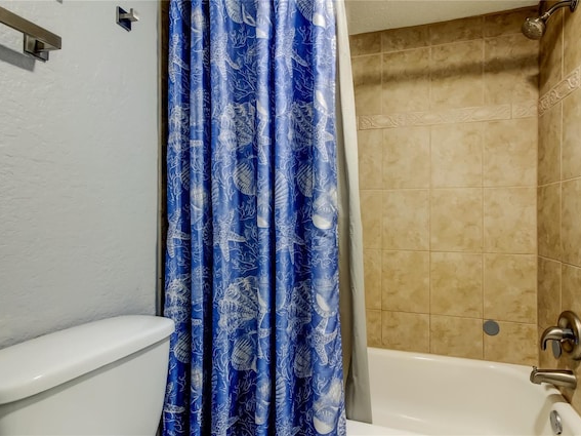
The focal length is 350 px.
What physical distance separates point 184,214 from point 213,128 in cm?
31

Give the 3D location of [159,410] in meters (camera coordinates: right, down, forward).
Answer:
(-0.36, 0.53, 0.94)

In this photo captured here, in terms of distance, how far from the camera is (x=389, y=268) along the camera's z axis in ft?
6.22

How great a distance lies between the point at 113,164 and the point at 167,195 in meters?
0.21

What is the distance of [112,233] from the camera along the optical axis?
3.29 ft

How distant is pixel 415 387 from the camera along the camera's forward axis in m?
1.77

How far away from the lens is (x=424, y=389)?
1.75m

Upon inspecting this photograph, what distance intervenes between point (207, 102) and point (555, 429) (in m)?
1.73

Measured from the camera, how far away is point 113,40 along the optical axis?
1.01 meters

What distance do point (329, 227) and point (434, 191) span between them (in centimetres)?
105

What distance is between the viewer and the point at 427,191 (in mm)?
1831

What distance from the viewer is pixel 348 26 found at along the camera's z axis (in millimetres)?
1780

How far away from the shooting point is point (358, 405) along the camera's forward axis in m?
1.09

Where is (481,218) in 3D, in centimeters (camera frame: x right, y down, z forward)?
(97, 0, 175)

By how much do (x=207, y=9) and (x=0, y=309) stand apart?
1047 millimetres

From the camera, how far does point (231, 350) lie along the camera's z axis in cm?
111

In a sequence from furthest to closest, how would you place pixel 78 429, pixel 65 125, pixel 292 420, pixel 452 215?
pixel 452 215, pixel 292 420, pixel 65 125, pixel 78 429

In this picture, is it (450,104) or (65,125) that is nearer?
(65,125)

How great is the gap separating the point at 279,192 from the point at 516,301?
1411mm

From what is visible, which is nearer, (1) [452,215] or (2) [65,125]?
(2) [65,125]

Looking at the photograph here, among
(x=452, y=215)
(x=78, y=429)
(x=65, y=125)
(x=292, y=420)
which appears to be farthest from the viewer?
(x=452, y=215)

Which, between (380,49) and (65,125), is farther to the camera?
(380,49)

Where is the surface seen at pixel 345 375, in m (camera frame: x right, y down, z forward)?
(0.18, 0.50, 1.09)
